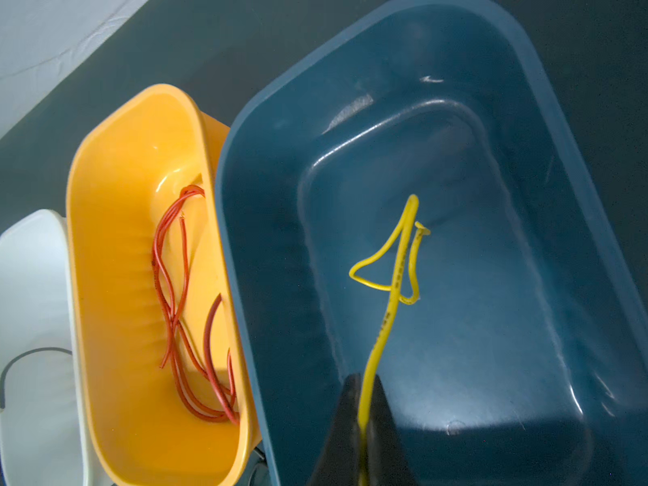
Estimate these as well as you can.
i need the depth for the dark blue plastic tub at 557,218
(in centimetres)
10.0 centimetres
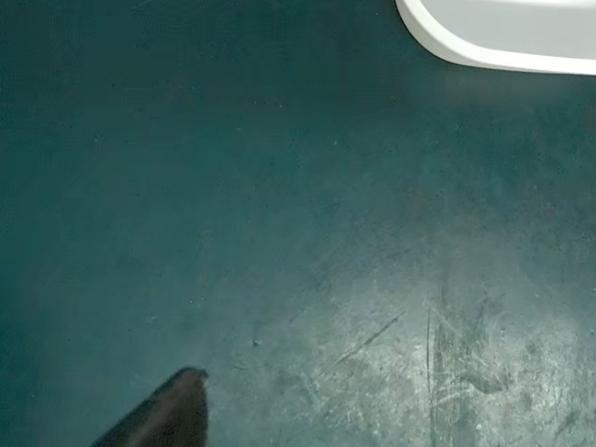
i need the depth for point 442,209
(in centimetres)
24.8 centimetres
